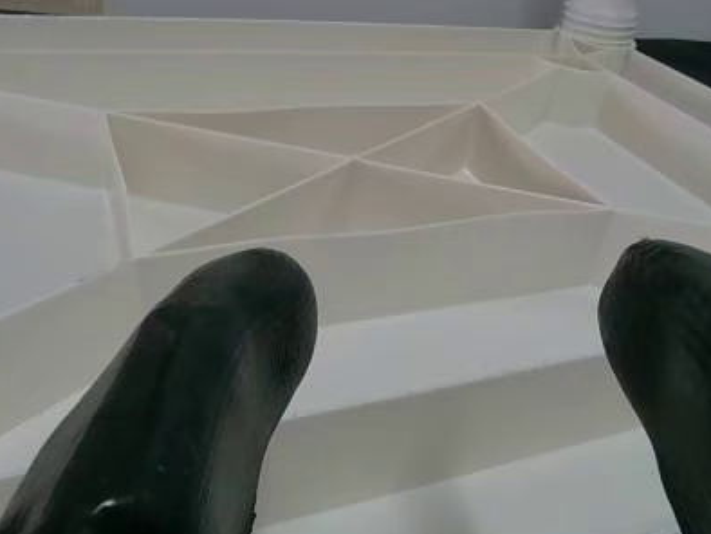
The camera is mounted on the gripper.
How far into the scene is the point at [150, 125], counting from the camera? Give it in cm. Approximately 26 cm
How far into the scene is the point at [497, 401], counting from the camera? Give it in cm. Approximately 18 cm
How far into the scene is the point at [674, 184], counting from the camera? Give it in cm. Approximately 35 cm
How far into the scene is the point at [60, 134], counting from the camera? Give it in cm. Approximately 27 cm
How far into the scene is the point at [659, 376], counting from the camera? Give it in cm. Approximately 8 cm
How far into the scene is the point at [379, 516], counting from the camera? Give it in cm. Approximately 17 cm
